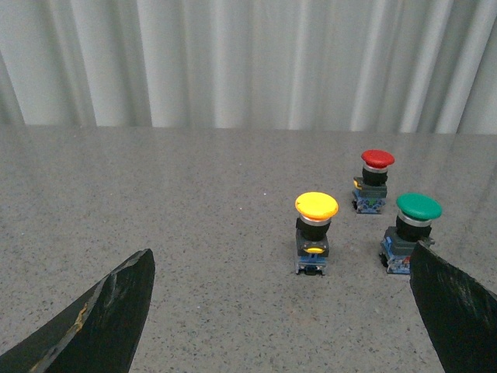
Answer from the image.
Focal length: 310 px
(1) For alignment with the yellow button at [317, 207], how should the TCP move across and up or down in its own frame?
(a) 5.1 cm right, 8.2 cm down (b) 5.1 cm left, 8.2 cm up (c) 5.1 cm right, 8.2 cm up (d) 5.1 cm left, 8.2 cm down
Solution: a
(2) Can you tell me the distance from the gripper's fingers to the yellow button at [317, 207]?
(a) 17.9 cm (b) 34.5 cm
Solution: a
